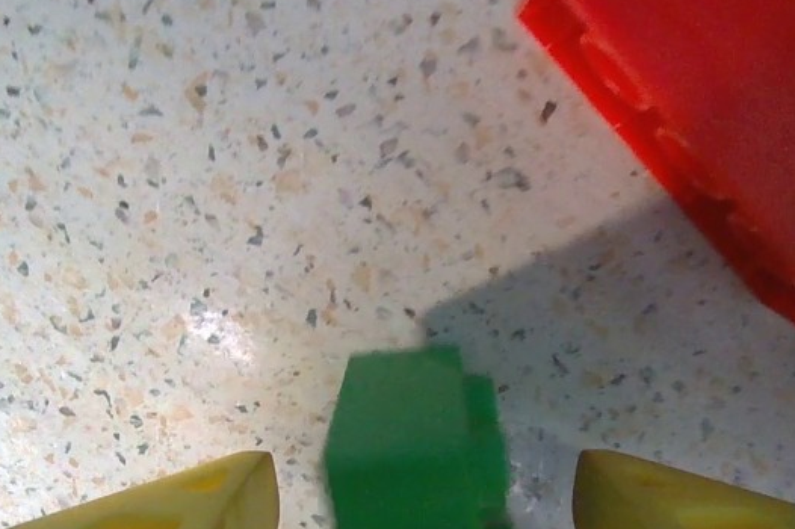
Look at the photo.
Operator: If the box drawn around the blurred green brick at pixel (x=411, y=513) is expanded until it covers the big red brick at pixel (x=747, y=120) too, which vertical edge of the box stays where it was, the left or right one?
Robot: left
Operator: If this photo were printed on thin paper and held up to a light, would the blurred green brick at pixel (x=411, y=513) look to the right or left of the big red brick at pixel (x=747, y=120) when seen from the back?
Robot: right
